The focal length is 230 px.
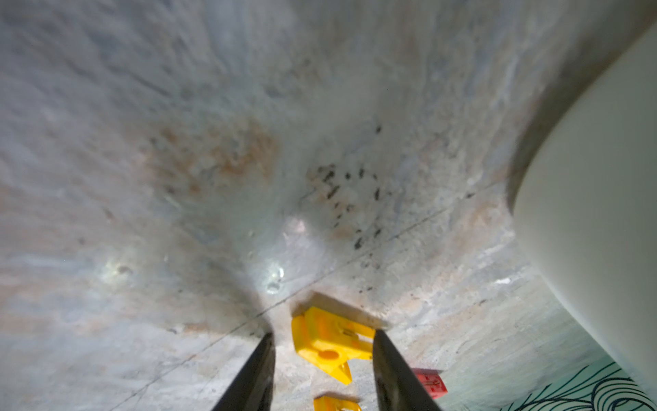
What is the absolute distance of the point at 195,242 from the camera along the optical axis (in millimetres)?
60

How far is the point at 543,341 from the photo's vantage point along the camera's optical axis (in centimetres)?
22.6

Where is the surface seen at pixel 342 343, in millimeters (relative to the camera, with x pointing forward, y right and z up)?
(88, 7, -48)

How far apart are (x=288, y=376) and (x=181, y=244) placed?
10.1 centimetres

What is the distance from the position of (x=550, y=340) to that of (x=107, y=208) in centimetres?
35.1

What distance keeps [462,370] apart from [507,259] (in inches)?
6.42

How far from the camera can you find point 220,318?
81mm

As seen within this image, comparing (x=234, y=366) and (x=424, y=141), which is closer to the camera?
(x=424, y=141)

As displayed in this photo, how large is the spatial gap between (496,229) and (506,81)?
5.6 cm

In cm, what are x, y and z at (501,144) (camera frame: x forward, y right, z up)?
(6.6, 5.1, 1.8)

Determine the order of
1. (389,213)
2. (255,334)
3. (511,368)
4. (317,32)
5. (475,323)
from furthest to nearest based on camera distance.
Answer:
1. (511,368)
2. (475,323)
3. (255,334)
4. (389,213)
5. (317,32)

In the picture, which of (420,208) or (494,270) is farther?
(494,270)

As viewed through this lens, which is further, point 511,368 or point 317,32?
point 511,368

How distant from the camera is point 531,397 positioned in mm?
509

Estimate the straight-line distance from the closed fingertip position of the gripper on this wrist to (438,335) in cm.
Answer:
8.9

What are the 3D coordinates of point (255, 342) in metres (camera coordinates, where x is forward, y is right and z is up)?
(0.096, -0.029, -0.052)

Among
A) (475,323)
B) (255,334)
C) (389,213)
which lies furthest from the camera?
(475,323)

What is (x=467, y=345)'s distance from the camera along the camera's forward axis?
0.562 ft

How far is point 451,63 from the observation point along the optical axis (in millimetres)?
50

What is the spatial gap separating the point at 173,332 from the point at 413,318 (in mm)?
108

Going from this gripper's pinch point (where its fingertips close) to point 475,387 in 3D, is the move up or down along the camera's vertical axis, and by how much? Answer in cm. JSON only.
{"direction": "down", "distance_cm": 15.4}

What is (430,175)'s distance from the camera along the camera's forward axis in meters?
0.067

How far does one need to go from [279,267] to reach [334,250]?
0.72 inches

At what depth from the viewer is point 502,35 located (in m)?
0.049

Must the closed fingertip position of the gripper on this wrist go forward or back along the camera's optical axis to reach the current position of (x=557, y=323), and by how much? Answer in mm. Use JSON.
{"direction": "forward", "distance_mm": 104}

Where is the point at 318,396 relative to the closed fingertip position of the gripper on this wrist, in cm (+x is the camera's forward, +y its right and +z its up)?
(6.0, -0.4, -6.7)

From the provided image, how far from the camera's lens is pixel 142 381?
9.3cm
